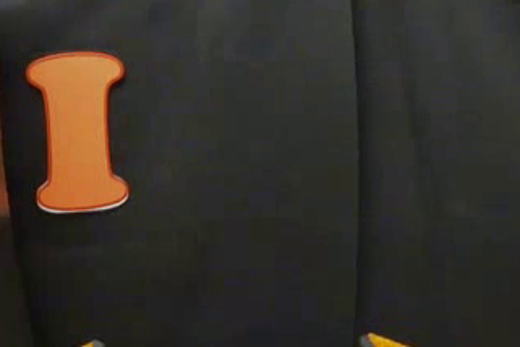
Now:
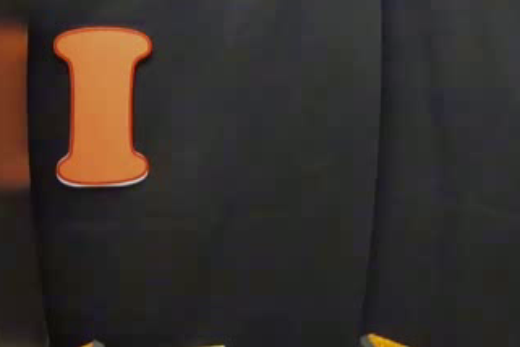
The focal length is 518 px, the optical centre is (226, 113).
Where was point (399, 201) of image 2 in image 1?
[383, 209]
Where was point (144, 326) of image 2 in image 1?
[137, 346]
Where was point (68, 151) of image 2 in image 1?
[47, 178]
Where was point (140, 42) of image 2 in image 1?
[112, 66]
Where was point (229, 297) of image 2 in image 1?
[220, 313]
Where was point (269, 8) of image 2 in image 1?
[240, 24]
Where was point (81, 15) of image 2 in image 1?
[52, 42]
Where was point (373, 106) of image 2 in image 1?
[350, 115]
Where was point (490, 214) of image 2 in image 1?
[474, 217]
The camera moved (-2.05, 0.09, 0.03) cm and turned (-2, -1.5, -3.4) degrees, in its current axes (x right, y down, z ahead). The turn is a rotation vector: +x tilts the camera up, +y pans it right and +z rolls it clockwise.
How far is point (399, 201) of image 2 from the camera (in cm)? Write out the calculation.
Same point in image 1: (383, 209)
Lens distortion: too large to triangulate
Estimated depth ≈ 101.3 cm
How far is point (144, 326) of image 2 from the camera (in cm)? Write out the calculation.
Same point in image 1: (137, 346)
Lens distortion: too large to triangulate
Estimated depth ≈ 95.8 cm
